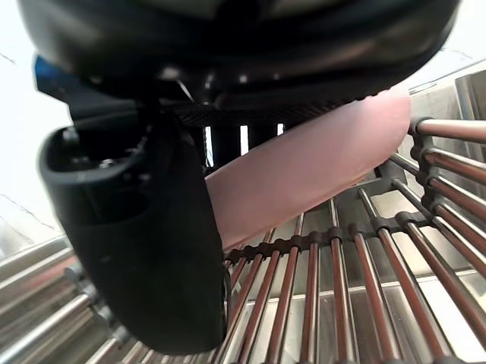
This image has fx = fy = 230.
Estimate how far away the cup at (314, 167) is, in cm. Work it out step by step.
True size ≈ 3.1 cm
Endpoints: (294, 129), (330, 197)
Apparent size = √((330 − 294)² + (197 − 129)²) = 77 px
Distance = focal length × true size ÷ apparent size = 230 × 3.1 ÷ 77 = 9.3 cm
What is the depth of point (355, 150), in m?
0.092
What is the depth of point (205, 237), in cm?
6.8
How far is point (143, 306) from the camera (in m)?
0.061
